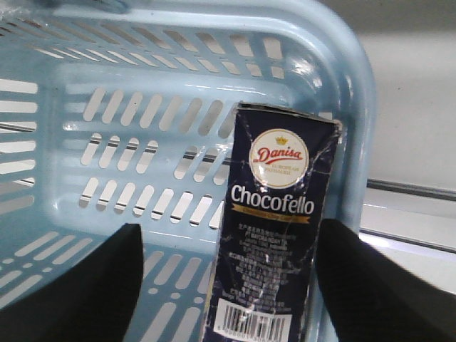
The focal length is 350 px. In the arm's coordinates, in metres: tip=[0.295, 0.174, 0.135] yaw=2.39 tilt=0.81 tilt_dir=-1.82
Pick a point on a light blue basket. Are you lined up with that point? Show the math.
Light blue basket: pixel (119, 92)
Where the gripper would land if lowered straight down: (256, 251)
Gap right in the image ≈ -0.152 m
Gap up in the image ≈ 0.142 m
Image right, in the arm's axes = (cos(yaw), sin(yaw)) = (cos(2.39), sin(2.39)) = (-0.731, 0.683)
Image up, in the arm's axes = (-sin(yaw), cos(yaw)) = (-0.683, -0.731)
Move = gap right * image right + gap up * image up = -0.152 * (-0.731, 0.683) + 0.142 * (-0.683, -0.731) = (0.014, -0.208) m
Target = tip + move = (0.295, 0.174) + (0.014, -0.208) = (0.309, -0.034) m
Length of the move = sqrt(0.014^2 + (-0.208)^2) = 0.208 m
Lined up (within 0.02 m)? 0.208 >= 0.02, so no
